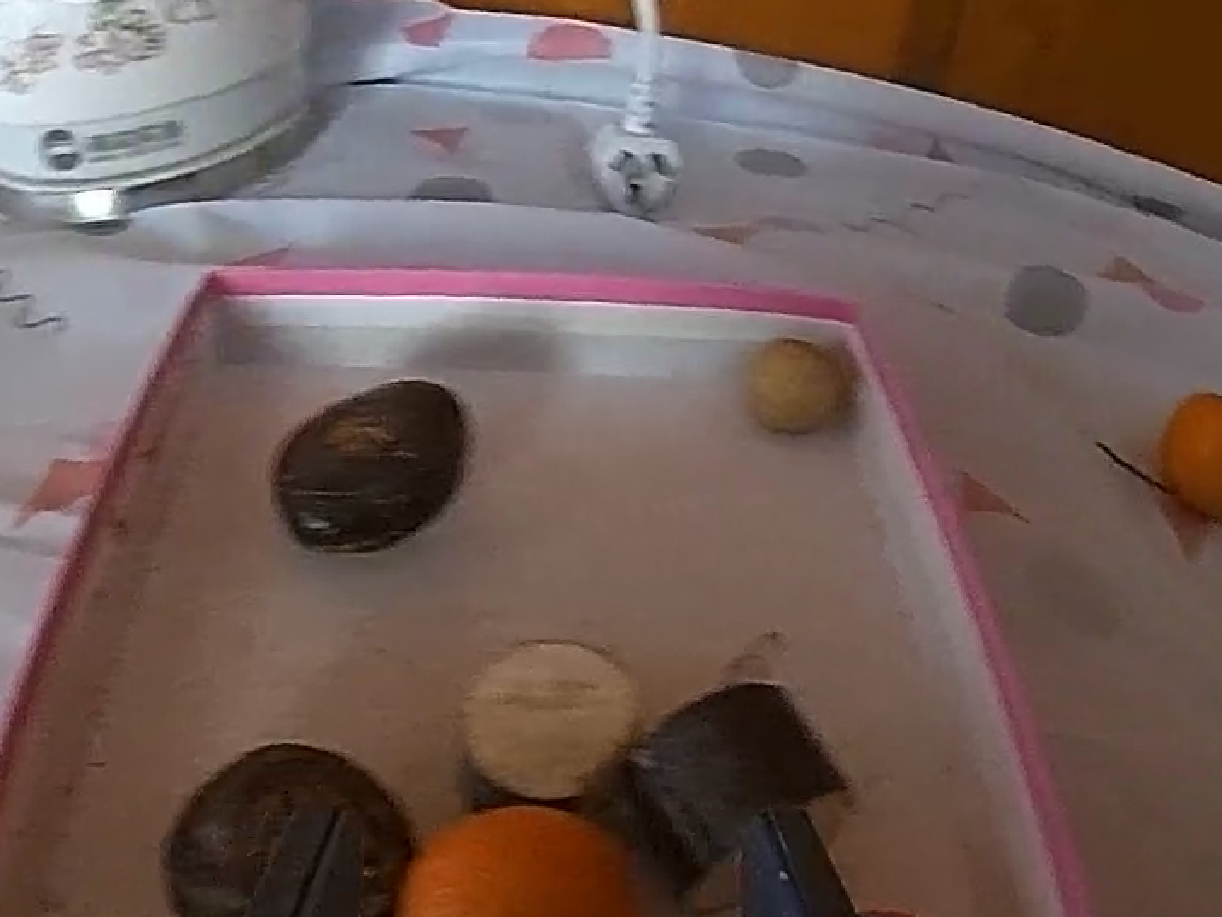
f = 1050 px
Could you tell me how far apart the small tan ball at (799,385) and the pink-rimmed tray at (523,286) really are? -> My estimate is 3.2 in.
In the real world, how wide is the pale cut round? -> Around 1.3 in, I'd say.
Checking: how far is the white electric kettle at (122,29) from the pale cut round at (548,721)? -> Approximately 11.4 in.
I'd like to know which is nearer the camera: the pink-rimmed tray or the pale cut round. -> The pale cut round is nearer the lens.
